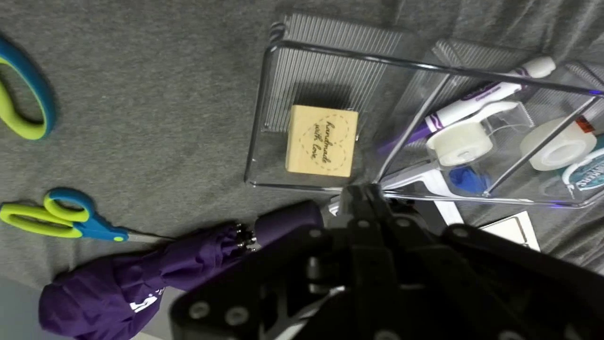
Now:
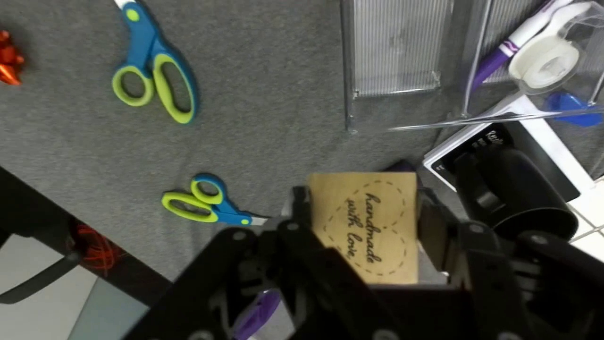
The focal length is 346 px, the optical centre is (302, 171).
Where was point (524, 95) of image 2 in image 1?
[436, 169]
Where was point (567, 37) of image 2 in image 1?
[487, 125]
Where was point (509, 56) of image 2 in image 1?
[432, 132]
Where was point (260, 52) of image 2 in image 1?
[153, 75]
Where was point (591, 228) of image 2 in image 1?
hidden
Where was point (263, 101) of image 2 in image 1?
[153, 127]
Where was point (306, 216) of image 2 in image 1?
on the gripper
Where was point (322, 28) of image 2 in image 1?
[242, 66]
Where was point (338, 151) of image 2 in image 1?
[241, 186]
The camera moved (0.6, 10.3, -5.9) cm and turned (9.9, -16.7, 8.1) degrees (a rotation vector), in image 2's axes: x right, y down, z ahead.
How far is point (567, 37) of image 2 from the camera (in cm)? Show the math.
In image 1: (487, 125)
Lens distortion: small
Corrected for the turn = (487, 125) rotated by (-9.9, 16.7, -8.1) degrees = (634, 142)
Parallax in y = 142 - 37 = 105 px
Pixels from centre = 142 - 171 = -29 px
Depth = (focal length · move down - pixels from centre · move ahead) / parallax = (346 · 10.3 - (-29) · (-5.9)) / 105 = (3563.8 - 171.1) / 105 = 3392.7 / 105 = 32.3 cm
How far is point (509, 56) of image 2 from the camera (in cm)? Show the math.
In image 1: (432, 132)
Lens distortion: small
Corrected for the turn = (432, 132) rotated by (-9.9, 16.7, -8.1) degrees = (559, 162)
Parallax in y = 162 - 56 = 106 px
Pixels from centre = 162 - 171 = -9 px
Depth = (focal length · move down - pixels from centre · move ahead) / parallax = (346 · 10.3 - (-9) · (-5.9)) / 106 = (3563.8 - 53.1) / 106 = 3510.7 / 106 = 33.1 cm
